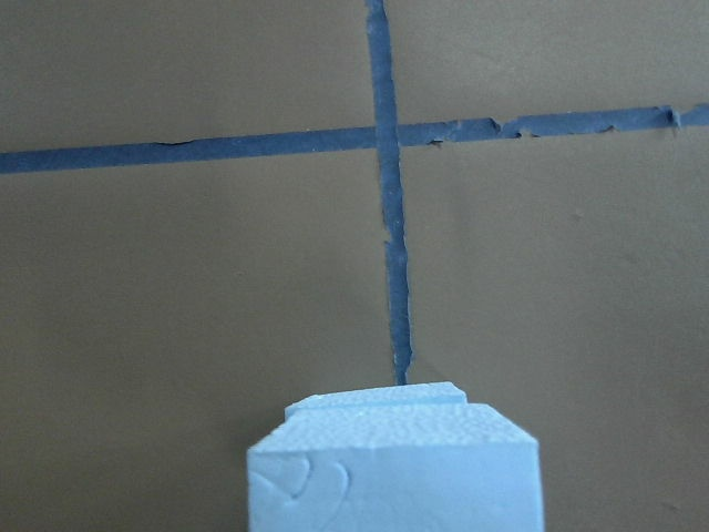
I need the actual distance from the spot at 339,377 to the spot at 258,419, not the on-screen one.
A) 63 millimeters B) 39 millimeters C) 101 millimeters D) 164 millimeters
B)

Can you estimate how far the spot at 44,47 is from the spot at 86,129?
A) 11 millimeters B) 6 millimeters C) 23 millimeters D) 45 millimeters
D)

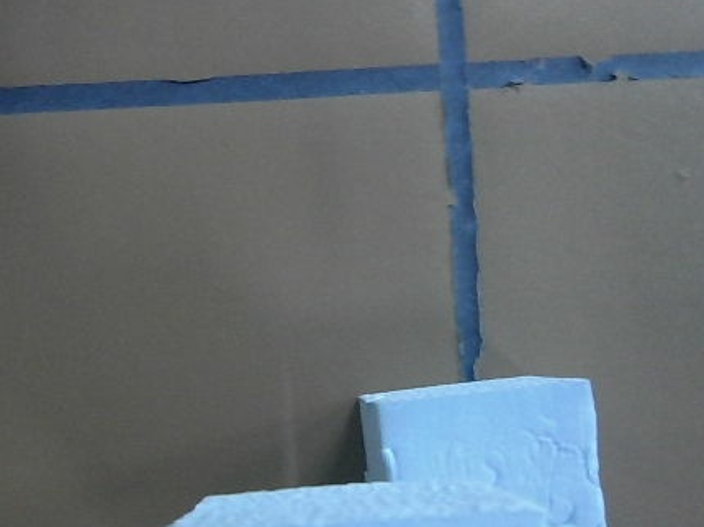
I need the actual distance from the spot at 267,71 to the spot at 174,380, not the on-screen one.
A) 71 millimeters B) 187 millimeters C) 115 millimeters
C)

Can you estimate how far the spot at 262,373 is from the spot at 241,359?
9 millimeters.

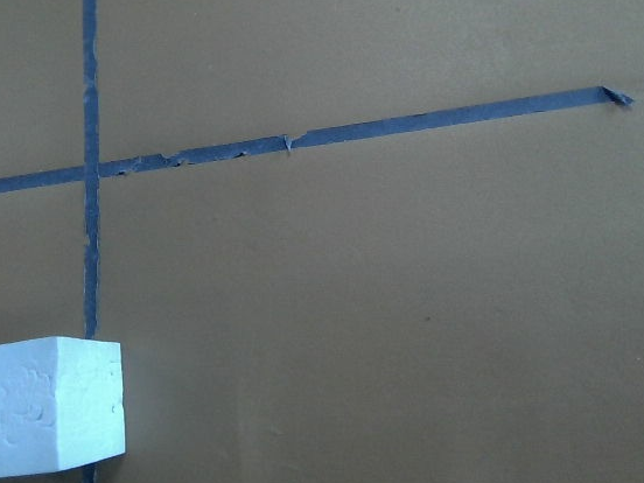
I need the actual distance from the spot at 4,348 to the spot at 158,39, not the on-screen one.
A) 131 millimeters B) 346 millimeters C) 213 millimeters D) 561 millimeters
C)

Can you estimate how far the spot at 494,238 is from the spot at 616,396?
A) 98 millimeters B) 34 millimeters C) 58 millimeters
A)

